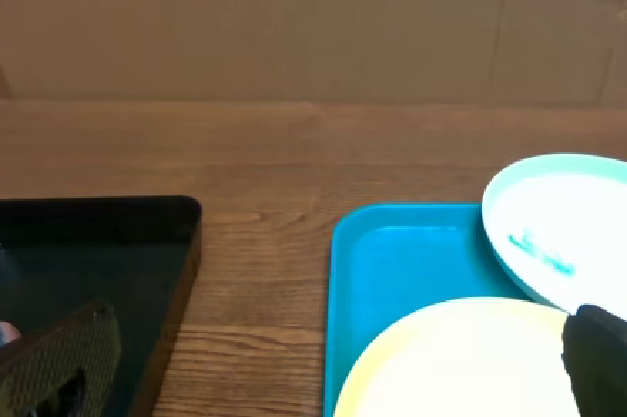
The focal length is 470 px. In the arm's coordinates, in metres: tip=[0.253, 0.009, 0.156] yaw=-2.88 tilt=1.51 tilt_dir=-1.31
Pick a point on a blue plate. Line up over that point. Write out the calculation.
Blue plate: at (620, 239)
Going straight down, the gripper lands: below the picture
Offset right in the picture ≈ 0.216 m
Offset up in the picture ≈ 0.216 m
Picture right, in the arm's axes = (cos(yaw), sin(yaw)) = (cos(-2.88), sin(-2.88)) = (-0.966, -0.259)
Picture up, in the arm's axes = (-sin(yaw), cos(yaw)) = (0.259, -0.966)
Move = offset right * picture right + offset up * picture up = 0.216 * (-0.966, -0.259) + 0.216 * (0.259, -0.966) = (-0.153, -0.265) m
New position = tip + move = (0.253, 0.009) + (-0.153, -0.265) = (0.100, -0.256) m
Distance to move = sqrt((-0.153)^2 + (-0.265)^2) = 0.306 m
Lined up before moving (within 0.02 m)? 0.306 >= 0.02, so no
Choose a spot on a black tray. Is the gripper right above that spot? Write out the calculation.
Black tray: at (73, 232)
Going straight down, the gripper lands: below the picture
Offset right in the picture ≈ -0.212 m
Offset up in the picture ≈ 0.219 m
Picture right, in the arm's axes = (cos(yaw), sin(yaw)) = (cos(-2.88), sin(-2.88)) = (-0.966, -0.259)
Picture up, in the arm's axes = (-sin(yaw), cos(yaw)) = (0.259, -0.966)
Move = offset right * picture right + offset up * picture up = -0.212 * (-0.966, -0.259) + 0.219 * (0.259, -0.966) = (0.262, -0.157) m
New position = tip + move = (0.253, 0.009) + (0.262, -0.157) = (0.515, -0.148) m
Distance to move = sqrt(0.262^2 + (-0.157)^2) = 0.305 m
Lined up (within 0.02 m)? 0.305 >= 0.02, so no
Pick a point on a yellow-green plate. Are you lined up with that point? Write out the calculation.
Yellow-green plate: at (458, 360)
Going straight down, the gripper lands: below the picture
Offset right in the picture ≈ 0.070 m
Offset up in the picture ≈ 0.114 m
Picture right, in the arm's axes = (cos(yaw), sin(yaw)) = (cos(-2.88), sin(-2.88)) = (-0.966, -0.259)
Picture up, in the arm's axes = (-sin(yaw), cos(yaw)) = (0.259, -0.966)
Move = offset right * picture right + offset up * picture up = 0.070 * (-0.966, -0.259) + 0.114 * (0.259, -0.966) = (-0.038, -0.128) m
New position = tip + move = (0.253, 0.009) + (-0.038, -0.128) = (0.215, -0.119) m
Distance to move = sqrt((-0.038)^2 + (-0.128)^2) = 0.134 m
Lined up (within 0.02 m)? 0.134 >= 0.02, so no
